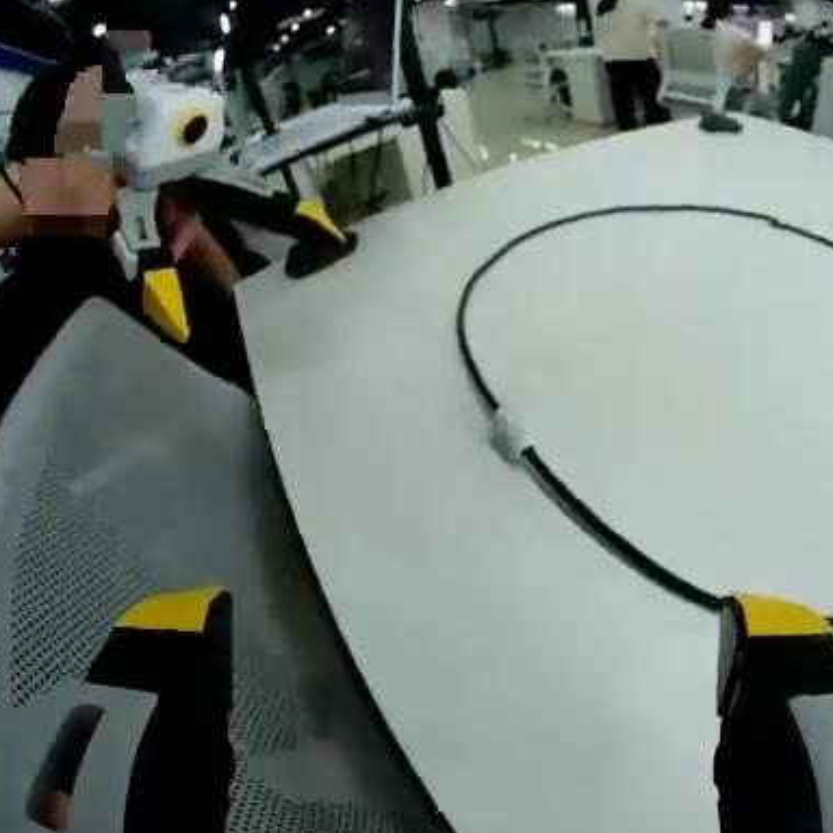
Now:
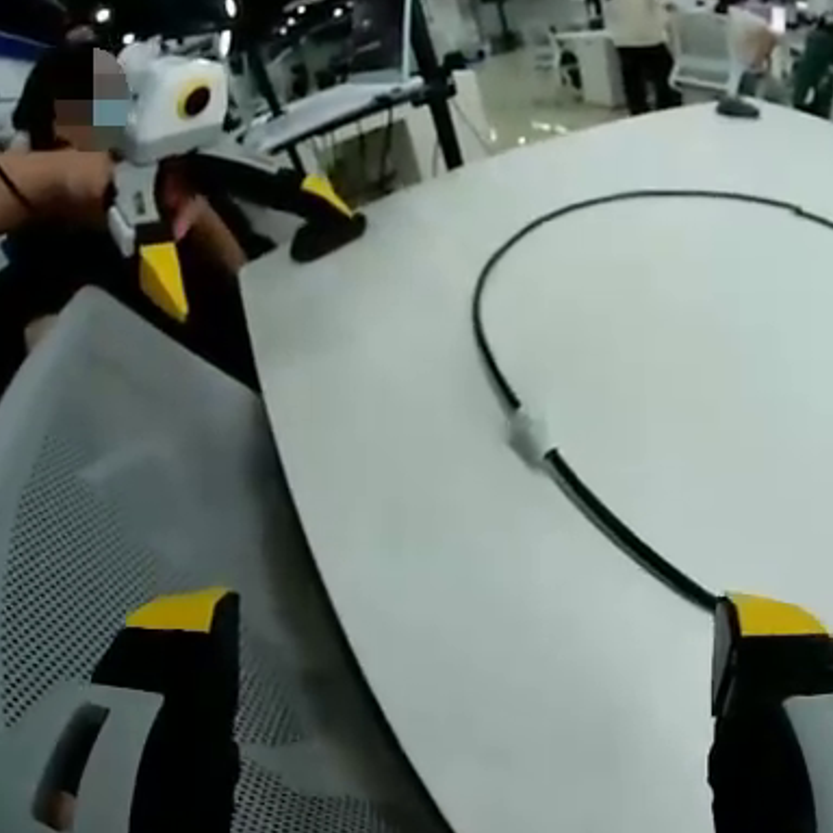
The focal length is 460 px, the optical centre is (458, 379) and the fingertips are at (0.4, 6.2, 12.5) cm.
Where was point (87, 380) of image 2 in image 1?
[90, 386]
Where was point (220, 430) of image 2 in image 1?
[215, 433]
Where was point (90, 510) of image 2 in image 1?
[89, 514]
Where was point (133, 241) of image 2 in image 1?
[136, 266]
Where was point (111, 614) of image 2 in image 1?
[109, 615]
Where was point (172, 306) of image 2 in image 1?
[174, 329]
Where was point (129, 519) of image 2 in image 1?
[127, 522]
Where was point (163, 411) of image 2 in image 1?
[161, 415]
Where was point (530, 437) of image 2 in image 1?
[508, 437]
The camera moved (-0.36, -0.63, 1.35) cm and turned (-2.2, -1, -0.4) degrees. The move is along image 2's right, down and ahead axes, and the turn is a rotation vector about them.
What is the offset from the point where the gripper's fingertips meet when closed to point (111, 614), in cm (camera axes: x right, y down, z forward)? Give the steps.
In image 1: (109, 615)
Lens distortion: too large to triangulate
Depth by eye ≈ 14.4 cm
Right of the camera ≈ -15.8 cm
Down from the camera ≈ 10.7 cm
Offset = (right, down, depth) − fingertips = (-15.8, 10.7, 14.4) − (0.4, 6.2, 12.5) = (-16.2, 4.5, 1.9) cm
Would closing now pinch that exact spot? no
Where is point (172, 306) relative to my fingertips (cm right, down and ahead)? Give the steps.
In image 1: (174, 329)
Lens distortion: too large to triangulate
Depth by eye ≈ 20.8 cm
Right of the camera ≈ -15.2 cm
Down from the camera ≈ -3.9 cm
Offset = (right, down, depth) − fingertips = (-15.2, -3.9, 20.8) − (0.4, 6.2, 12.5) = (-15.6, -10.1, 8.3) cm
Would closing now pinch that exact spot? no
